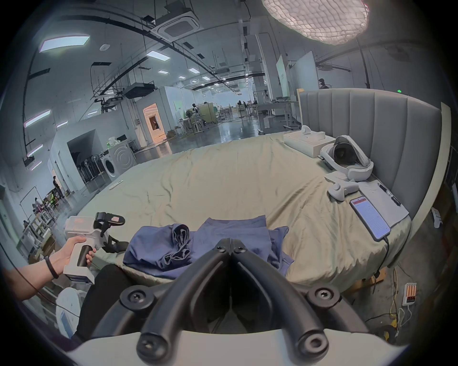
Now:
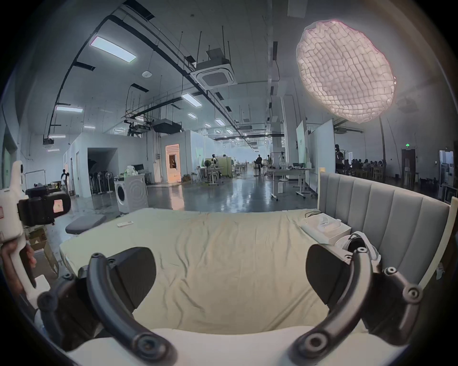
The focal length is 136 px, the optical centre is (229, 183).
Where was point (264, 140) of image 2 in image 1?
[245, 82]
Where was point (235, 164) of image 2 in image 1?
[218, 110]
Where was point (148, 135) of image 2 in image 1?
[122, 105]
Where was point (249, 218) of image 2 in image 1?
[231, 144]
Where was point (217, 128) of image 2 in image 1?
[192, 78]
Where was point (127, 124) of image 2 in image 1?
[98, 103]
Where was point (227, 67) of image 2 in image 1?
[190, 15]
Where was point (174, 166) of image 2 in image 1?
[157, 127]
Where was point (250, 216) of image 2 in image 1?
[232, 143]
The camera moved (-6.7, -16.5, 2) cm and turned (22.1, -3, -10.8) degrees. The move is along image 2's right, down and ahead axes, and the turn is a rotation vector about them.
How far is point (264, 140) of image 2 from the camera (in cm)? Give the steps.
Same point in image 1: (245, 82)
Lens distortion: too large to triangulate
Depth ≈ 703.4 cm
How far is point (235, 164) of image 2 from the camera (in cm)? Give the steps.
Same point in image 1: (218, 110)
Lens distortion: too large to triangulate
Depth ≈ 717.0 cm
